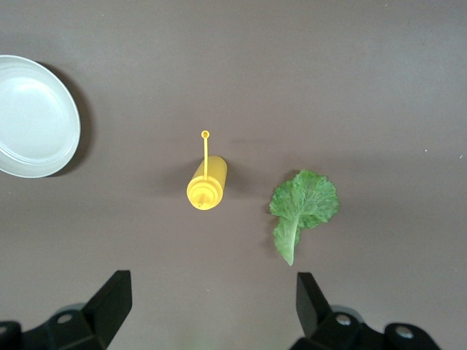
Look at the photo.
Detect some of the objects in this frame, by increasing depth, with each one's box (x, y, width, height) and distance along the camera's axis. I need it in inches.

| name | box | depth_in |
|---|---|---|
| yellow squeeze bottle | [187, 131, 40, 79] | 14.2 |
| white plate | [0, 55, 80, 123] | 19.1 |
| green lettuce leaf | [269, 170, 70, 95] | 19.8 |

